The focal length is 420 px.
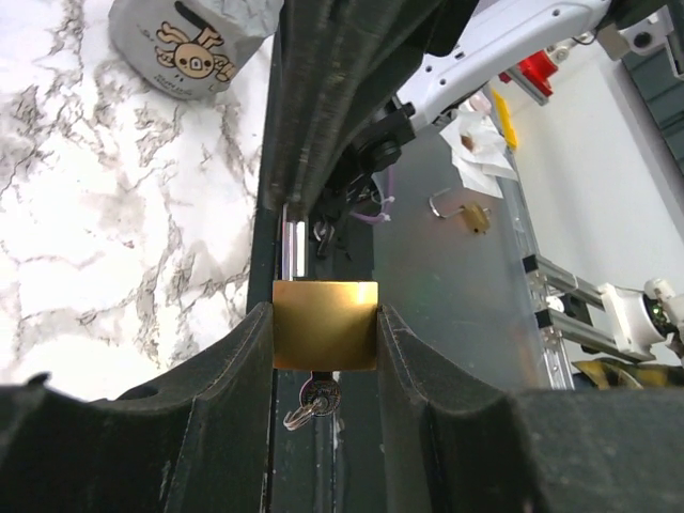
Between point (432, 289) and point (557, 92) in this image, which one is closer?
point (432, 289)

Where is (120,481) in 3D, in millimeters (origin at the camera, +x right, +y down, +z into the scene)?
(-28, 27, 51)

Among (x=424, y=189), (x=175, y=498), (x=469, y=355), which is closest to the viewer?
(x=175, y=498)

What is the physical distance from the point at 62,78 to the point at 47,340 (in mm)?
232

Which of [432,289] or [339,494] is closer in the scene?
[339,494]

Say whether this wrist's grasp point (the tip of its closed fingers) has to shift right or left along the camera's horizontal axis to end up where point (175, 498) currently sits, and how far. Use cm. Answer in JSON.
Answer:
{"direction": "left", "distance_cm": 2.0}

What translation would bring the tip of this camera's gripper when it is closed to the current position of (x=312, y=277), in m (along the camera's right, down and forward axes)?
(-0.028, -0.002, 0.301)

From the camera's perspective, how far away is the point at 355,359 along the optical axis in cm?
14.4

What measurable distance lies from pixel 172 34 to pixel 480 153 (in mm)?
615

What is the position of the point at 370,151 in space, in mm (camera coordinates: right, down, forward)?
(26, -112, 426)

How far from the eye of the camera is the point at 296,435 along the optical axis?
1.212ft

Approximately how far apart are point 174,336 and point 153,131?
200 millimetres

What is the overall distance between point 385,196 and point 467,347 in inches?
9.44

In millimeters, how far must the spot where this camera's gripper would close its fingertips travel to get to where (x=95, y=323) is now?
236

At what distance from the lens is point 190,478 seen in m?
0.064

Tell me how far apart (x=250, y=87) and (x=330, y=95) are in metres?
0.459

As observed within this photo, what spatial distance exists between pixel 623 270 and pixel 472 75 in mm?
2214

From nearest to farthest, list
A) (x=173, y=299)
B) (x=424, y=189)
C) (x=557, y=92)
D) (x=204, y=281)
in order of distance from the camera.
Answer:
(x=173, y=299) → (x=204, y=281) → (x=424, y=189) → (x=557, y=92)

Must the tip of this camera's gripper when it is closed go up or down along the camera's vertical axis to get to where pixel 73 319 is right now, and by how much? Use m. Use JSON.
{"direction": "down", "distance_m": 0.022}

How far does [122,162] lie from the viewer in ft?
1.201

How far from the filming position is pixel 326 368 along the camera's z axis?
14.4cm

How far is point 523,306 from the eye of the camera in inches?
28.55

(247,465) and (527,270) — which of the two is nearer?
(247,465)

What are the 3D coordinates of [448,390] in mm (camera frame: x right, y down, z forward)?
(19, 23, 76)

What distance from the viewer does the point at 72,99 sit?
0.360 meters

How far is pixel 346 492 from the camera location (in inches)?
14.76

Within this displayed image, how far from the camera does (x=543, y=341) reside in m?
0.722
